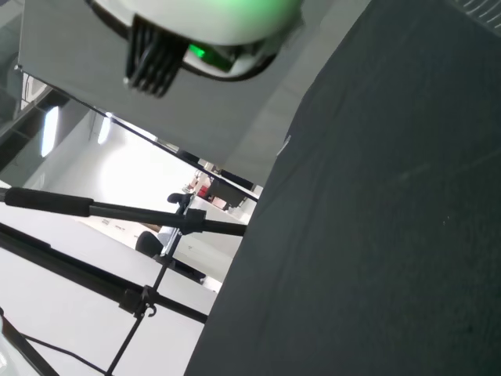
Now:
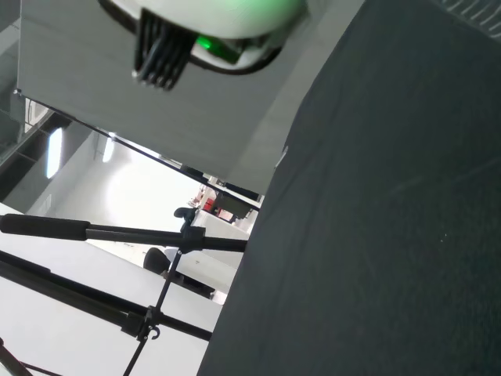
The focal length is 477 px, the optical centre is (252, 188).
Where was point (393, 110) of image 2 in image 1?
[400, 104]
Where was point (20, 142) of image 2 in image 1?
[16, 118]
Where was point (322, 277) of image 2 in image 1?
[325, 258]
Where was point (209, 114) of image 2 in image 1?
[210, 100]
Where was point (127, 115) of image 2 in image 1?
[128, 97]
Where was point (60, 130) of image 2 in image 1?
[57, 108]
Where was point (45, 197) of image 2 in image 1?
[38, 175]
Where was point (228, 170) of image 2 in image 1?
[226, 157]
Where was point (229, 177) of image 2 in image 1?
[227, 164]
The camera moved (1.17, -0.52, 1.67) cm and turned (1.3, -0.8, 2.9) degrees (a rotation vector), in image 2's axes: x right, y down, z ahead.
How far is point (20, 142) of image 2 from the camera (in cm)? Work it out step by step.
In image 1: (16, 118)
Lens distortion: small
Corrected for the turn = (16, 118) rotated by (-1.3, 0.8, -2.9) degrees = (22, 141)
Shift in x = 22 - 20 = 2 px, too small to triangulate
Estimated depth ≈ 653.3 cm
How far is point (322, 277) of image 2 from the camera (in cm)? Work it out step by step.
In image 1: (325, 258)
Lens distortion: small
Corrected for the turn = (325, 258) rotated by (-1.3, 0.8, -2.9) degrees = (336, 265)
Shift in x = 336 - 322 = 14 px
Pixels from centre = 336 - 252 = 84 px
Depth = (focal length * move right - pixels from centre * move ahead) / shift = (477 * 1.17 - 84 * 1.67) / 14 = (558.09 - 140.28) / 14 = 417.81 / 14 = 29.8 cm
